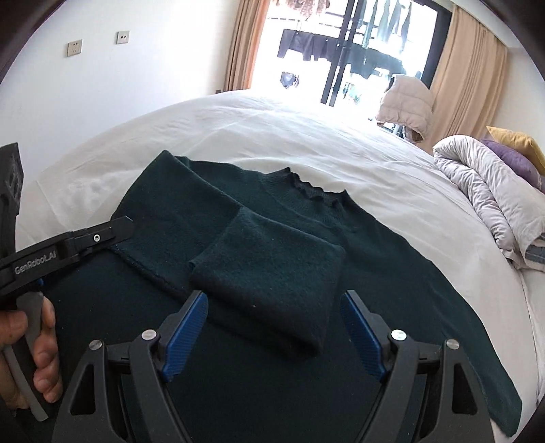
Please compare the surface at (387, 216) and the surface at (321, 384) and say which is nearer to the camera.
The surface at (321, 384).

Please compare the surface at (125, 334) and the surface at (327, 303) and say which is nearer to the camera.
The surface at (125, 334).

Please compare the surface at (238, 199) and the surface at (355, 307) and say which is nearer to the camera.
The surface at (355, 307).

